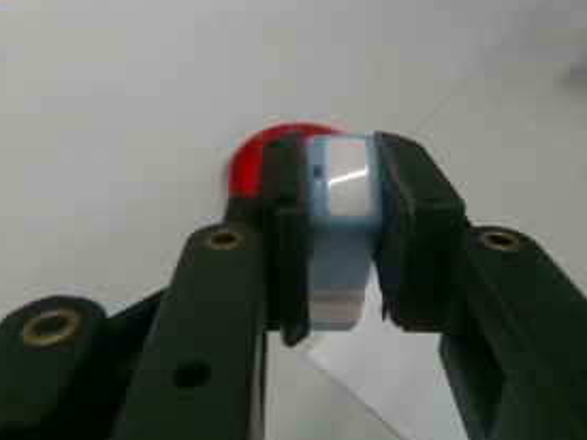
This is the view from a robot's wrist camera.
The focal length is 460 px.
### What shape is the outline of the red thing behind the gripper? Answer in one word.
Round

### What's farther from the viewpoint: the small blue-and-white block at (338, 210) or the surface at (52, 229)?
I think the surface at (52, 229).

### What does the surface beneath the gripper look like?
It is a plain, pale whitish-grey surface with a few thin lines across it.

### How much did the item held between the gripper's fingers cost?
I can't tell its price from the photo.

